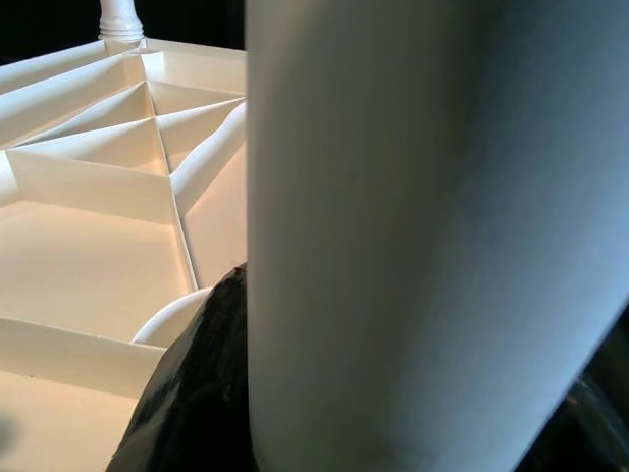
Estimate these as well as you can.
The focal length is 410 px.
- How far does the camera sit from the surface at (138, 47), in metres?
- 0.495 metres.
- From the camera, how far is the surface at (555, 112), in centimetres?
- 3.9 centimetres.
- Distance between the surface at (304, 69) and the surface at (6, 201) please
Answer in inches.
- 10.9 inches.
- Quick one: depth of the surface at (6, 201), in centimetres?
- 25.1 centimetres.
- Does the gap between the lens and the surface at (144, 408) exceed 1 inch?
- Yes.
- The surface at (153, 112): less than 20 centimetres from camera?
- No.
